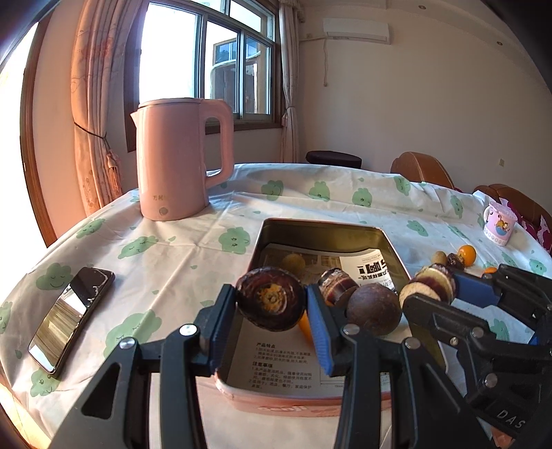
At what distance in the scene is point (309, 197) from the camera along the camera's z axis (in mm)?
405

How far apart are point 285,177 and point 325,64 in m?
2.469

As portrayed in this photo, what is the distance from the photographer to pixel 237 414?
0.343ft

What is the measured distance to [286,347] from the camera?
154 millimetres

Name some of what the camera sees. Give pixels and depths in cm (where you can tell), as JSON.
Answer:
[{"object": "dark round fruit", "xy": [270, 304], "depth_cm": 11.0}, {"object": "phone", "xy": [70, 307]}, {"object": "kettle", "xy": [179, 159], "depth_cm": 31.4}, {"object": "tin", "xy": [322, 227], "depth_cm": 25.1}, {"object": "orange fruit", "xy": [304, 327]}]

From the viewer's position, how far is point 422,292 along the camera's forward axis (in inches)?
3.54

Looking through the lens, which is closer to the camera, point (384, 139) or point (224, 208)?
point (224, 208)

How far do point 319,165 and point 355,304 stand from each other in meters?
0.371

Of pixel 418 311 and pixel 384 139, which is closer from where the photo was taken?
pixel 418 311

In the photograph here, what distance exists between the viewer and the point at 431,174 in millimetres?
1064

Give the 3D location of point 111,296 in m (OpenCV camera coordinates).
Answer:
(-0.182, 0.069, 0.186)

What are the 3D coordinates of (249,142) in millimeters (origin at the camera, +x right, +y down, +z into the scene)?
(-178, -832, 1738)

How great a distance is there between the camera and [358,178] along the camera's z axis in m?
0.424

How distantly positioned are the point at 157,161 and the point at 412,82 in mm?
2708

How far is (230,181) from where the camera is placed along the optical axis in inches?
17.19

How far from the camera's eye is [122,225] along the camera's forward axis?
1.022 ft

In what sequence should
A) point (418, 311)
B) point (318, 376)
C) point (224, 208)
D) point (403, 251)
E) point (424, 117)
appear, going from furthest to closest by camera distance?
1. point (424, 117)
2. point (224, 208)
3. point (403, 251)
4. point (318, 376)
5. point (418, 311)

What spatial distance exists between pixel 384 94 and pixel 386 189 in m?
2.276
